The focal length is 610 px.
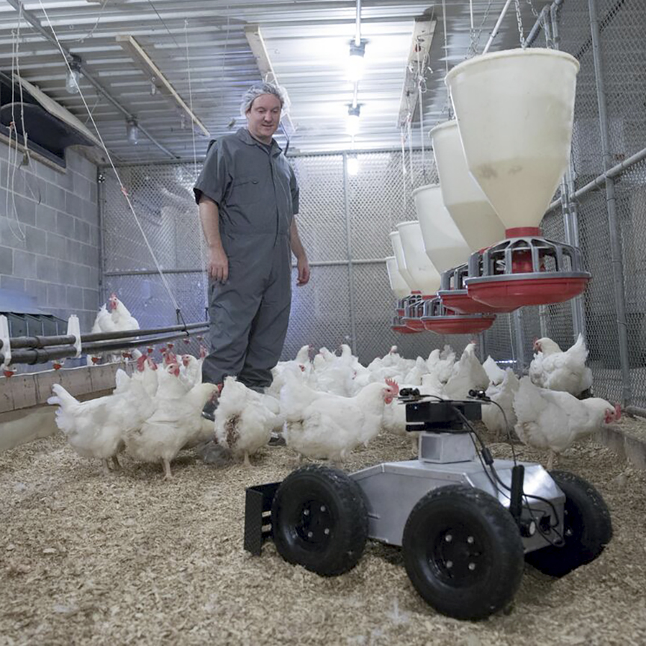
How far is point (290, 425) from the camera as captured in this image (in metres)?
2.87

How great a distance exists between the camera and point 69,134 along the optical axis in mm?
6336

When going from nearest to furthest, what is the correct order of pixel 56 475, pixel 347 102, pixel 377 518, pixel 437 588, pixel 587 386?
pixel 437 588
pixel 377 518
pixel 56 475
pixel 587 386
pixel 347 102

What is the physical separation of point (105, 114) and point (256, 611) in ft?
21.7

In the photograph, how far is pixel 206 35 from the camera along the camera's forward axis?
528 cm

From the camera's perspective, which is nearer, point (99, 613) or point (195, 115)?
point (99, 613)

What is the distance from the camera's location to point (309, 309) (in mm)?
7340

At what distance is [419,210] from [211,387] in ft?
4.58

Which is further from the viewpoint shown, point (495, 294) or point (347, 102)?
point (347, 102)

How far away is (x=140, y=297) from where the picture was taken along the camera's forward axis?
7.43 m

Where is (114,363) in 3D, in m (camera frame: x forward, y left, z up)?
(5.37, 1.83, -0.36)

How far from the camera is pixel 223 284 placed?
3334 millimetres

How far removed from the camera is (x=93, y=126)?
7.32 meters

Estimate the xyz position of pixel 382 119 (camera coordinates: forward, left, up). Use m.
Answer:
(7.31, -0.71, 2.44)

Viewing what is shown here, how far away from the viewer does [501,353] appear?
6355mm

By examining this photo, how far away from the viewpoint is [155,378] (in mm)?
3365

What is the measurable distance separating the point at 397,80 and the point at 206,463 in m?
4.66

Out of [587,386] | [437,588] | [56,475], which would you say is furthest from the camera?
[587,386]

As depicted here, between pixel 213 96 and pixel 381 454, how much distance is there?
4.68 metres

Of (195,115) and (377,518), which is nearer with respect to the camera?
(377,518)

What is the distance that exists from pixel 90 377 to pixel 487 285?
3.73 m

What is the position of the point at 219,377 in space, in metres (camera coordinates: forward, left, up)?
(3.39, 0.57, -0.30)

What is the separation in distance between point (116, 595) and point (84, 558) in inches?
13.4
